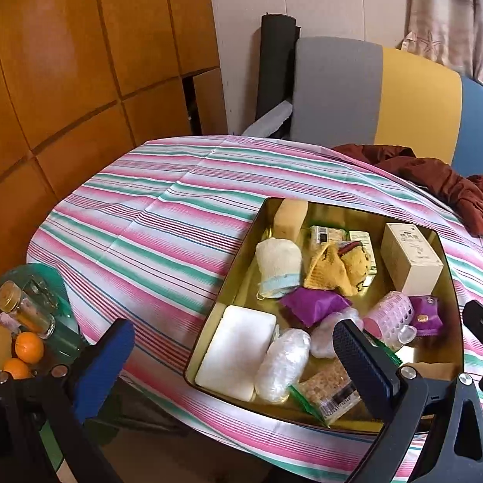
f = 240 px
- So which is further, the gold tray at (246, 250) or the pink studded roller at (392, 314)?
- My answer is the gold tray.
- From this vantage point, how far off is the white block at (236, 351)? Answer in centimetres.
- It's about 22.2 centimetres away.
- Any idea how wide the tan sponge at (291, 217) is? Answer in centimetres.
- Something like 3.8 centimetres.
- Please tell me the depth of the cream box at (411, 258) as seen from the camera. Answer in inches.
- About 8.4 inches from the camera.
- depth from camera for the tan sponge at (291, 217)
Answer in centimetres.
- 29.9 centimetres, roughly.
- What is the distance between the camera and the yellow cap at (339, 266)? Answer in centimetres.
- 22.6 centimetres from the camera.
